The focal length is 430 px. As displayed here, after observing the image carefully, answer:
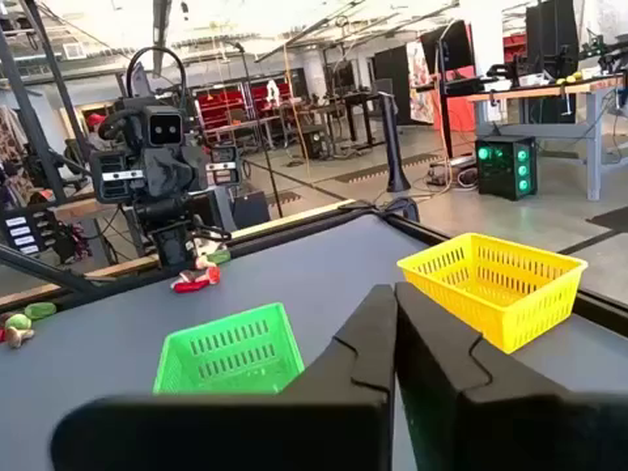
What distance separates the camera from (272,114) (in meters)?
4.242

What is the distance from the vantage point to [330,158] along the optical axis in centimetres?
447.3

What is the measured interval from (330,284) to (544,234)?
2.386 metres

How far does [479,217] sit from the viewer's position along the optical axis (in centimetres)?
295.9

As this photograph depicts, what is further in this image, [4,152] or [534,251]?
[4,152]

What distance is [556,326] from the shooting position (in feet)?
1.251

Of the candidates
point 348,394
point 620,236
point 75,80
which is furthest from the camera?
point 75,80

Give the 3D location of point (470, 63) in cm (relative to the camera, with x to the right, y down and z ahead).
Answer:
(127.6, -140.3, 334.9)

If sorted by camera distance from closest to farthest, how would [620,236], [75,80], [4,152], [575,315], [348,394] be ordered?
[348,394] → [575,315] → [620,236] → [4,152] → [75,80]

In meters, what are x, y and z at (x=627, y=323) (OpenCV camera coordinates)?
(0.271, 0.076, 0.344)

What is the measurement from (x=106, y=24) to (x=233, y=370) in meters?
4.321

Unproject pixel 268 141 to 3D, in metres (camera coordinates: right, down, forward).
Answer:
(-0.434, -0.920, 4.200)

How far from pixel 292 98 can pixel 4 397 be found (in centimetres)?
407.2

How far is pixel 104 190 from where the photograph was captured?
21.25 inches

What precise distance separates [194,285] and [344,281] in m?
0.228

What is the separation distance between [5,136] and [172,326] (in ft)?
11.906

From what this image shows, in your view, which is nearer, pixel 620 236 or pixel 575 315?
pixel 575 315

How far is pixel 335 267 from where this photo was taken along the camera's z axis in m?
0.607

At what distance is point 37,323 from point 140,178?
0.265 m

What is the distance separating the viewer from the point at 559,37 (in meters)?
2.689

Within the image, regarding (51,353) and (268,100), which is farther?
(268,100)

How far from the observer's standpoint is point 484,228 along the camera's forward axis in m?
2.756

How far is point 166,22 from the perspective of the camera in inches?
147.36
